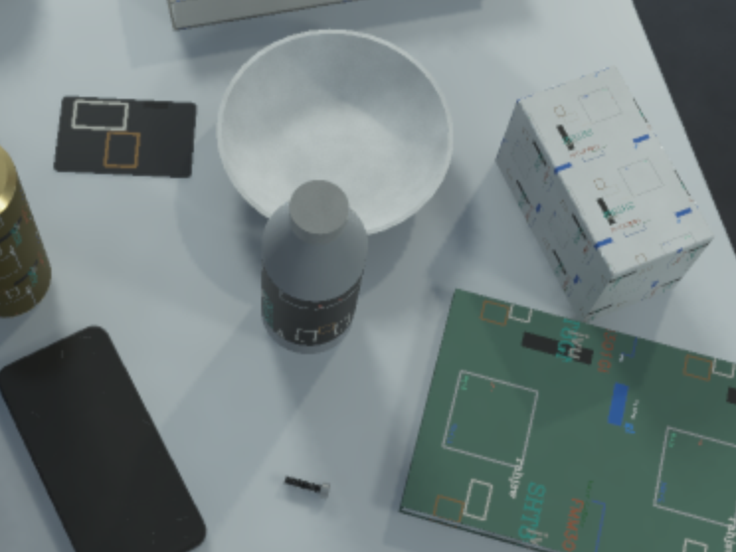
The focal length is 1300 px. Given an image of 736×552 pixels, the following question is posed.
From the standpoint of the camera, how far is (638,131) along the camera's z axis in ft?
2.468

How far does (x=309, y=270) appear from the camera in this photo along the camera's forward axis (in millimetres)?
665

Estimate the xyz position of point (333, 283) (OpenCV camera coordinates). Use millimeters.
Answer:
(-18, 4, 673)

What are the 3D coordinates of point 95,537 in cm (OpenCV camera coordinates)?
(-14.9, 14.3, 70.4)

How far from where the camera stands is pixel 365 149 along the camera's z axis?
0.816 m

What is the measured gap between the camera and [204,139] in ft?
2.672

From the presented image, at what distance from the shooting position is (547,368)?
0.758m

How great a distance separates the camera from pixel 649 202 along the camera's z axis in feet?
2.411

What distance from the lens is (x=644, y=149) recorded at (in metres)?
0.748

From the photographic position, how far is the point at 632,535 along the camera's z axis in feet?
2.375

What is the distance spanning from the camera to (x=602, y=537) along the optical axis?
2.369 feet

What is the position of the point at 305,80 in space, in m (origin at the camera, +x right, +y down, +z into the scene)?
(-0.040, -0.125, 0.824)
